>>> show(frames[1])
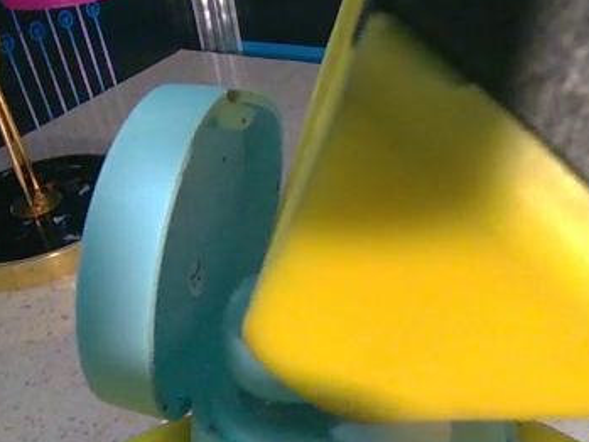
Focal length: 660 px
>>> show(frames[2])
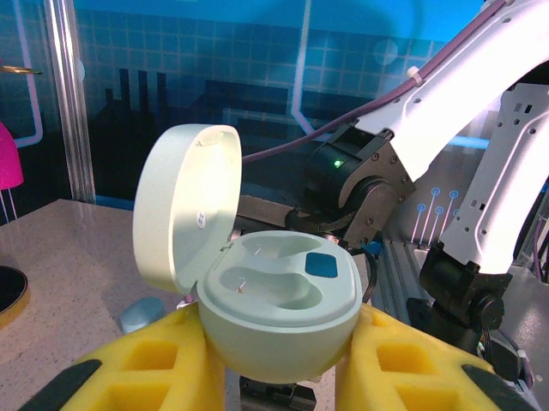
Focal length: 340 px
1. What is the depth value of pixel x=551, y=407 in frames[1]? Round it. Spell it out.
two inches
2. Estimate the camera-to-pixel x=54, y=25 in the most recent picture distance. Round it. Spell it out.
twenty-six inches
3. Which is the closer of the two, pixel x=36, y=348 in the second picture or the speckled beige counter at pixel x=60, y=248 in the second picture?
pixel x=36, y=348 in the second picture
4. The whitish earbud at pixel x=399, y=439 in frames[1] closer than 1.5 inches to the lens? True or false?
false
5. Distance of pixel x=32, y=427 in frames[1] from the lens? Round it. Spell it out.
fourteen inches
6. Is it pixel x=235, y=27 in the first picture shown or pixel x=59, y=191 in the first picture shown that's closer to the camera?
pixel x=59, y=191 in the first picture shown
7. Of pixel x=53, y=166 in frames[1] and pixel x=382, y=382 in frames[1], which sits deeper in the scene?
pixel x=53, y=166 in frames[1]
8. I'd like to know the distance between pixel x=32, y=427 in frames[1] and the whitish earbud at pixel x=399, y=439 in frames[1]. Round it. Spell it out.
thirteen inches
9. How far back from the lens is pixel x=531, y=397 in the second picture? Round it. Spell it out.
sixteen inches
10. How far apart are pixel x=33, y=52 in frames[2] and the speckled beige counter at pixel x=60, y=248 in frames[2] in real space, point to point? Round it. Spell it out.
fifteen inches
